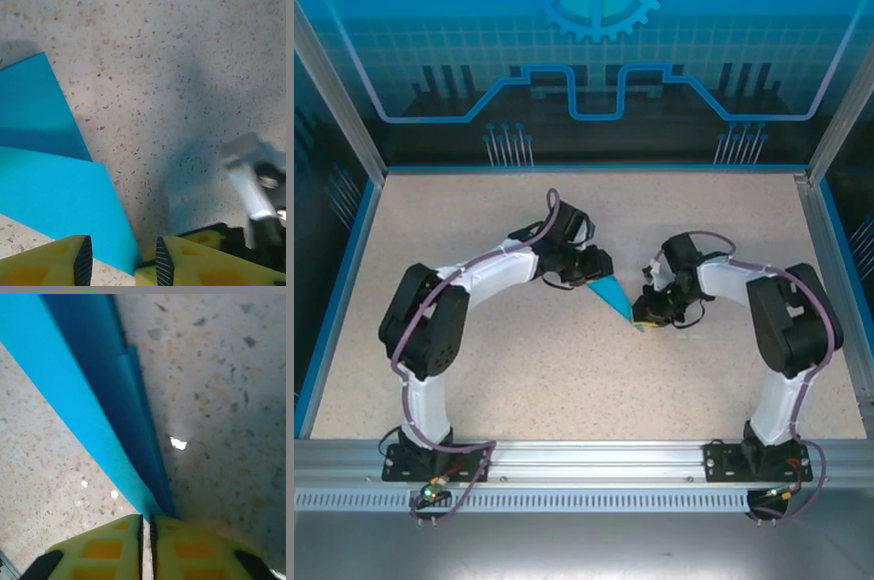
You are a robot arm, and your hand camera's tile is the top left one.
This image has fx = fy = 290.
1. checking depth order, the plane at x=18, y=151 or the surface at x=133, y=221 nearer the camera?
plane at x=18, y=151
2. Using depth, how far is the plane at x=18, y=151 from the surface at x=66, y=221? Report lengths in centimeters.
5.3
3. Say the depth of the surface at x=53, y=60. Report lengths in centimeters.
15.0
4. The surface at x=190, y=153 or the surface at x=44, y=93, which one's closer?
surface at x=44, y=93
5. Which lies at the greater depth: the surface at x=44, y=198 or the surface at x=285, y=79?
surface at x=285, y=79
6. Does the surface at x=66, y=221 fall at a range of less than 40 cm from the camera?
yes
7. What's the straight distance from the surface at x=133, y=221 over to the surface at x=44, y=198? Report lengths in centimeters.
7.2
